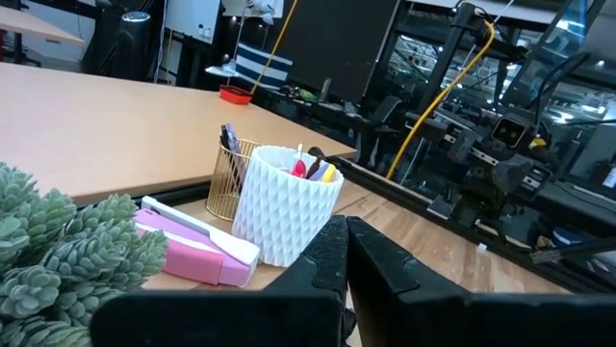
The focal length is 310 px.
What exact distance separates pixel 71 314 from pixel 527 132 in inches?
24.95

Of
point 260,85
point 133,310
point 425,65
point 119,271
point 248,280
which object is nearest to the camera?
point 133,310

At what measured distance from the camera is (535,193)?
0.509m

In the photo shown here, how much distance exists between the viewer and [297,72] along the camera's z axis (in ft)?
9.033

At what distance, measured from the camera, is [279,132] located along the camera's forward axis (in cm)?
110.3

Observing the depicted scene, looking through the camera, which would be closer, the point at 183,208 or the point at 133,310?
the point at 133,310

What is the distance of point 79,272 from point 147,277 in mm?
36

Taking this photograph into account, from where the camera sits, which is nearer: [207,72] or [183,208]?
[183,208]

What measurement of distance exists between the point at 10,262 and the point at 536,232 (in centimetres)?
97.9

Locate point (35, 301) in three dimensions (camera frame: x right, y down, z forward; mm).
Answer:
(-102, 46, 114)

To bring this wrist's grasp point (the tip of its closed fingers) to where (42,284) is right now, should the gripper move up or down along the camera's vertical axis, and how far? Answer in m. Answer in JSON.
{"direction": "down", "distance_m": 0.022}

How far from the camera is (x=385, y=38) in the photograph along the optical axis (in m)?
2.564

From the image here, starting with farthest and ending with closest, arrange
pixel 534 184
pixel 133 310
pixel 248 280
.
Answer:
pixel 534 184, pixel 248 280, pixel 133 310

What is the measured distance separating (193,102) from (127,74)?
0.812 meters

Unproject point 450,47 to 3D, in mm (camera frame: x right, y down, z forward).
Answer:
(508, -468, 1121)

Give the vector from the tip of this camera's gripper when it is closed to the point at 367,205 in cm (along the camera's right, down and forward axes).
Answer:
(11.5, 4.6, 58.3)

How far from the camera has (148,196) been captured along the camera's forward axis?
0.417m

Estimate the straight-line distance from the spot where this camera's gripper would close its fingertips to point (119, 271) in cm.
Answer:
11.3

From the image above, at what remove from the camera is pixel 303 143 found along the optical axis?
1058 millimetres

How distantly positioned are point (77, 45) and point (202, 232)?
2.089 meters

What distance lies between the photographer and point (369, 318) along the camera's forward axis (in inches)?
3.03

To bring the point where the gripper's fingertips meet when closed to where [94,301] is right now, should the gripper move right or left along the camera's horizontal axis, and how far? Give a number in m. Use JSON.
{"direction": "left", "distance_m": 0.101}

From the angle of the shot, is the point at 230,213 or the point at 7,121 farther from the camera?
the point at 7,121

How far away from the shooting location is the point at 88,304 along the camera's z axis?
0.129 m

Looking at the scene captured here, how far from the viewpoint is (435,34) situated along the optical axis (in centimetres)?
267.9

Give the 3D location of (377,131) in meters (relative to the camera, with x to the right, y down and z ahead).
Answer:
(0.498, -0.336, 2.320)

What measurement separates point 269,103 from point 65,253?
8.442 ft
